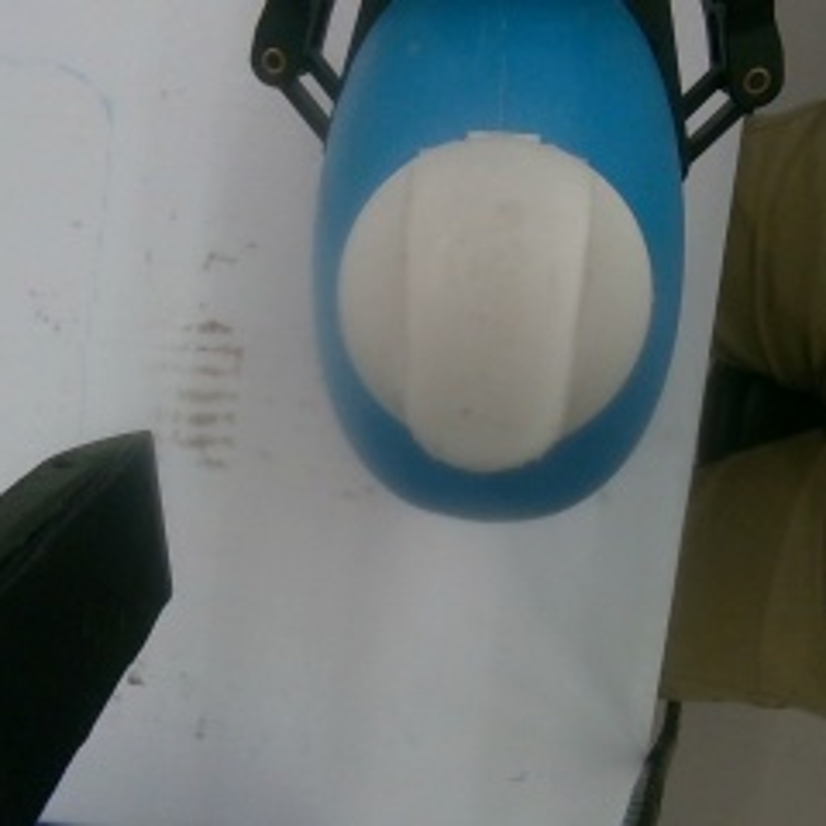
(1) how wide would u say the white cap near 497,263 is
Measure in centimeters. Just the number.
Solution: 3.3
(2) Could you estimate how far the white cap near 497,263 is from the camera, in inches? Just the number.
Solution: 2.9
